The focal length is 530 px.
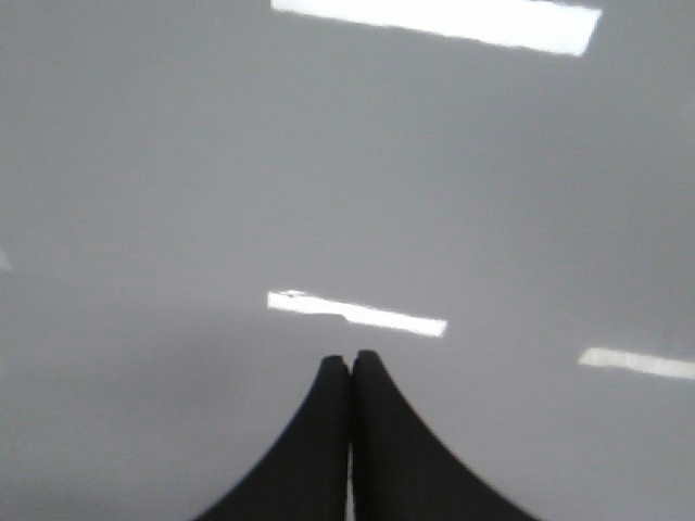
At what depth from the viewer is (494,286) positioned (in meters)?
0.209

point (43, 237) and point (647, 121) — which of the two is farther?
point (647, 121)

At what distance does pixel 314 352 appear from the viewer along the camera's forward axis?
201 millimetres

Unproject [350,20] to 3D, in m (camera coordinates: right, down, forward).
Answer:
(-0.001, -0.094, 0.219)

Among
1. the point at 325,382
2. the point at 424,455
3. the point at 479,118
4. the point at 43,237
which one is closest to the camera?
the point at 424,455

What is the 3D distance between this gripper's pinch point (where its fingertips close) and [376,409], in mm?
29

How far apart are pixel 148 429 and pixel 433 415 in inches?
4.12

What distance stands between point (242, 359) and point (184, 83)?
11.0 cm

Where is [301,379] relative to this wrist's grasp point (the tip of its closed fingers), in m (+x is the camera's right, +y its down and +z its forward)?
(-0.020, 0.017, 0.082)

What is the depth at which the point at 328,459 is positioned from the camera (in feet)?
0.246

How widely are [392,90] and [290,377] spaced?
120 millimetres

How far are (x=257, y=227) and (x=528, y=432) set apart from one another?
0.425ft

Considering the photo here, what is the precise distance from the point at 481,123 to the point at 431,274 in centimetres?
6.6

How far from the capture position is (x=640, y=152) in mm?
222

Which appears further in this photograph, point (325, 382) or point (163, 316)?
point (163, 316)

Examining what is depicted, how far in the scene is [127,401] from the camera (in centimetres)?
19.3

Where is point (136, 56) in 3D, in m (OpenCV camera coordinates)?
(-0.084, -0.075, 0.209)

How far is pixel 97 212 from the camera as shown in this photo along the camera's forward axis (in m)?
0.200

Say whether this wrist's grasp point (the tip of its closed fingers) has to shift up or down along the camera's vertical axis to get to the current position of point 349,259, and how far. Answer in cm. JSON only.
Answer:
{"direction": "up", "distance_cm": 2.8}

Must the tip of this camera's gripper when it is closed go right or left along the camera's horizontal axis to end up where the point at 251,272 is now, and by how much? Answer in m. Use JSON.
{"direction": "left", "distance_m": 0.039}

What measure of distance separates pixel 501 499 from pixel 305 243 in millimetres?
148

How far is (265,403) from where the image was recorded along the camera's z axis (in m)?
0.197

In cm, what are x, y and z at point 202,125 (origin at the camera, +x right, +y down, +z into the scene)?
(-5.8, -4.8, 20.8)

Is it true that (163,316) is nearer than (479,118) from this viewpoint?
Yes

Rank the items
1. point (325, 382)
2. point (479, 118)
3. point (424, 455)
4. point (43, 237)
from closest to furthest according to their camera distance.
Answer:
1. point (424, 455)
2. point (325, 382)
3. point (43, 237)
4. point (479, 118)

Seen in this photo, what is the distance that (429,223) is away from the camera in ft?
0.690

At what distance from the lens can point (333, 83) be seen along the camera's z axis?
0.215 m
